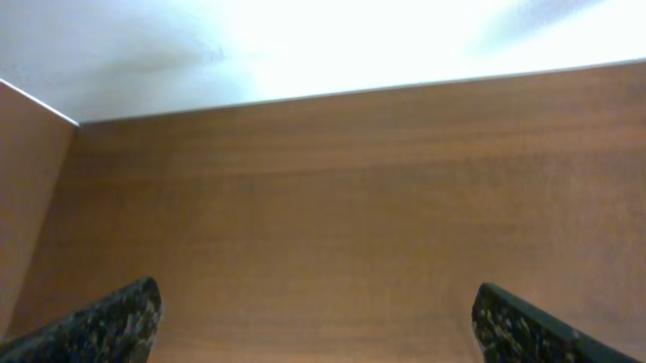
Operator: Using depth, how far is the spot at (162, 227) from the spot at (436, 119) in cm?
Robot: roughly 50.7 cm
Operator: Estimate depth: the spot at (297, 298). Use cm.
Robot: roughly 48.0 cm
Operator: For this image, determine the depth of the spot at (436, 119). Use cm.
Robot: roughly 54.8 cm
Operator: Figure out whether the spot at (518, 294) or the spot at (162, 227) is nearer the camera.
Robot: the spot at (518, 294)
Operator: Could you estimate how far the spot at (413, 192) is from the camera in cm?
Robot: roughly 50.7 cm
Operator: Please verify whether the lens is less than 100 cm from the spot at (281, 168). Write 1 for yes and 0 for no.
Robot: 1
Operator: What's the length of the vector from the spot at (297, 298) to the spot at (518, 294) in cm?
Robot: roughly 30.0 cm
